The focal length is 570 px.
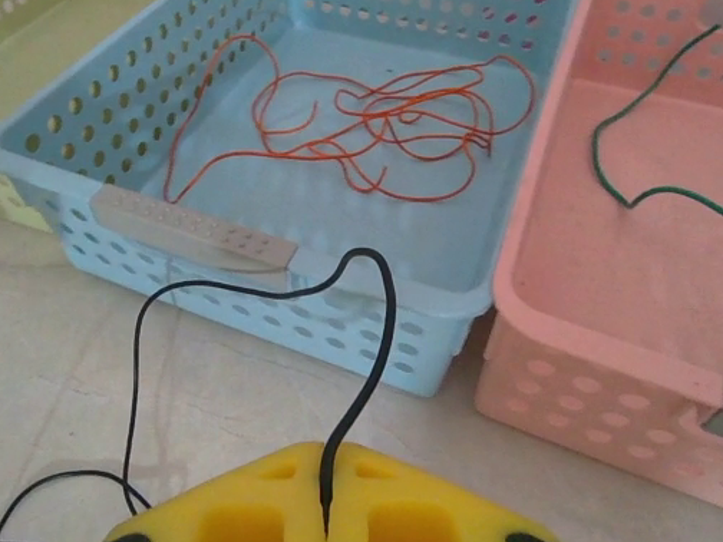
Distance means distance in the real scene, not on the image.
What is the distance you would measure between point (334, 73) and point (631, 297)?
0.242 m

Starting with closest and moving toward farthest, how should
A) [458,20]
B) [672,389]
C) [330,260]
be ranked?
[672,389] → [330,260] → [458,20]

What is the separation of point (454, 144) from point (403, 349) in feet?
0.574

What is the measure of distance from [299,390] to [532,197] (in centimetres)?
12.4

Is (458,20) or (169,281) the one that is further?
(458,20)

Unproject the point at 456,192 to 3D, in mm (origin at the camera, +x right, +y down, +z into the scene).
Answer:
(51, -43, 312)

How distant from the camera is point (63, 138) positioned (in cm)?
24.9

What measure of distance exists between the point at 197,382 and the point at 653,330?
0.206 metres

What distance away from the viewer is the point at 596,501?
0.219 m

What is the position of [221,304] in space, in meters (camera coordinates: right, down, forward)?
(-0.061, 0.015, 0.241)

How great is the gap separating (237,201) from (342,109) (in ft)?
0.334

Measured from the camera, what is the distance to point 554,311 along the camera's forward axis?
0.269m

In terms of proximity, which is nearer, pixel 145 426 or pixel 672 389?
pixel 672 389

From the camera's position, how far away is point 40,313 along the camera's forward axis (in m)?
0.265

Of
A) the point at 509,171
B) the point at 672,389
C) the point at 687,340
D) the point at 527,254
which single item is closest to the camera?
the point at 672,389

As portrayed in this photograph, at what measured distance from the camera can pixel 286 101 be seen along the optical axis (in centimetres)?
37.2

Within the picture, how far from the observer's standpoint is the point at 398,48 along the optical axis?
41.5cm

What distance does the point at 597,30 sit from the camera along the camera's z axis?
363mm

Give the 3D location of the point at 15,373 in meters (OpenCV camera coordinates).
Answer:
(-0.157, 0.047, 0.243)

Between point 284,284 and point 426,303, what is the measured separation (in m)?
0.048

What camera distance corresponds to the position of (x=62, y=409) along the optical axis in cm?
23.4

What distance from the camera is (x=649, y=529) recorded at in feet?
0.701

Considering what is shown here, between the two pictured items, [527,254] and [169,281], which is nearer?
[169,281]
